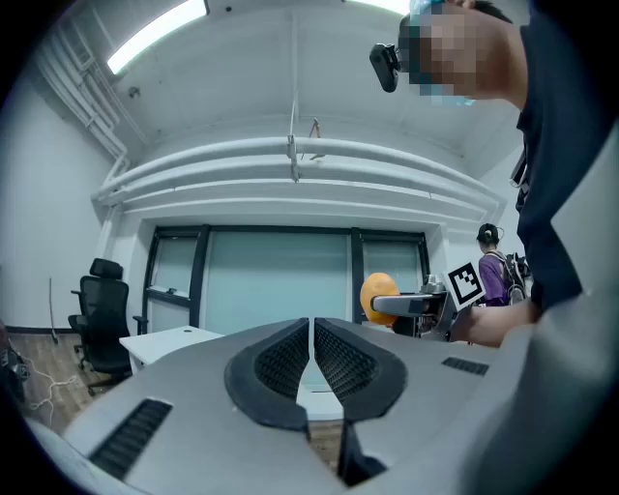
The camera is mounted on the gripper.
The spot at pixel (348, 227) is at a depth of 5.1 feet.
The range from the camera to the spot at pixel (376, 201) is 4.4 feet.
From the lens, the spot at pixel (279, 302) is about 4.6 feet away.
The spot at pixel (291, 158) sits 3.0 feet from the camera.
